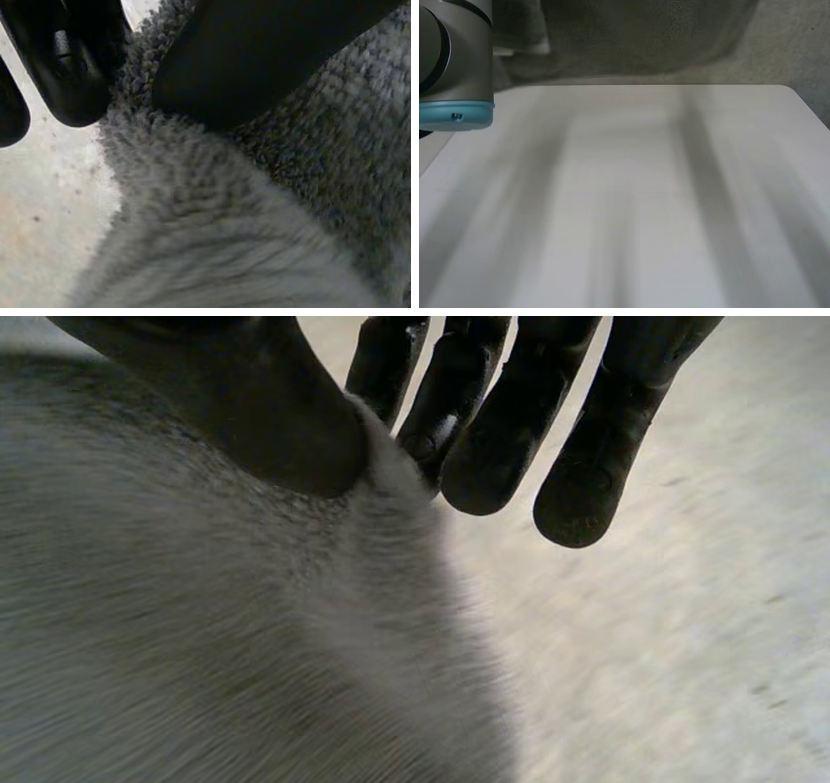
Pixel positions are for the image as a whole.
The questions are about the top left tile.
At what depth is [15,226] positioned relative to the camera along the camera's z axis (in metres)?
0.631

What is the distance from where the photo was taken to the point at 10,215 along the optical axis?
2.091 ft

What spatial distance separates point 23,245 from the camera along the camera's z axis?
62.1cm

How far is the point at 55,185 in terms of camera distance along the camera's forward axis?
64.4 cm

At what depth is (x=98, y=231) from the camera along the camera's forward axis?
61.8 centimetres

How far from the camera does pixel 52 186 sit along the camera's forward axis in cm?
64.4

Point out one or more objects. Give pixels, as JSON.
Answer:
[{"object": "fluffy grey towel", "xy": [257, 299]}]

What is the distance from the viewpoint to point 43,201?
64.1 centimetres
